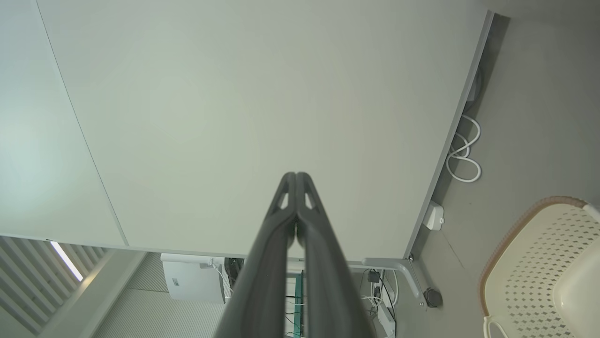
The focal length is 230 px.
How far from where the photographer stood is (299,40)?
0.579m

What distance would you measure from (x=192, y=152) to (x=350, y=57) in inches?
21.79

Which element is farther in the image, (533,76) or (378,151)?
(378,151)

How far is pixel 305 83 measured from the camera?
62.9 cm

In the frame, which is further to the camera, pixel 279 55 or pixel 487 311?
pixel 279 55

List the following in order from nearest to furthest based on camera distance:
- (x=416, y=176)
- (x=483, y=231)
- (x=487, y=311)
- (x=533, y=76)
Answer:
(x=487, y=311) → (x=533, y=76) → (x=483, y=231) → (x=416, y=176)

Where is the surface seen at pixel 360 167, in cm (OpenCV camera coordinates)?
(20.2, 0.6, 75.0)

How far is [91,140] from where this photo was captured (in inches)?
28.00

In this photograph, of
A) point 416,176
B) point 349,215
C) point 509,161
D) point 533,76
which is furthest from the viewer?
point 349,215

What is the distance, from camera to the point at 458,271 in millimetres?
719

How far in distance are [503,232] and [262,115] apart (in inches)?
28.09

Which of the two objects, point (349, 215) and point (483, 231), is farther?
point (349, 215)

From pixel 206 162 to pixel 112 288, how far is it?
126.03 inches

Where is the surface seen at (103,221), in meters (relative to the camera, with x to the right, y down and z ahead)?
(-0.778, 0.224, 0.885)

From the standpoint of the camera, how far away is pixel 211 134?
0.704 metres

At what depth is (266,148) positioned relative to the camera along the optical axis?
0.725 metres

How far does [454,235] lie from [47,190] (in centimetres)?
148.6

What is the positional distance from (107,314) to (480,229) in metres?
3.723

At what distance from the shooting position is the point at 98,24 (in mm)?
556

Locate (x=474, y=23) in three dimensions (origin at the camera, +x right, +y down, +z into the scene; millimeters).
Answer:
(441, -356, 550)

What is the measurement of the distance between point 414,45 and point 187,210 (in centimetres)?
90.2

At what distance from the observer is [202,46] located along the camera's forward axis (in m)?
0.586

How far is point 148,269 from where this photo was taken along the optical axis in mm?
2782
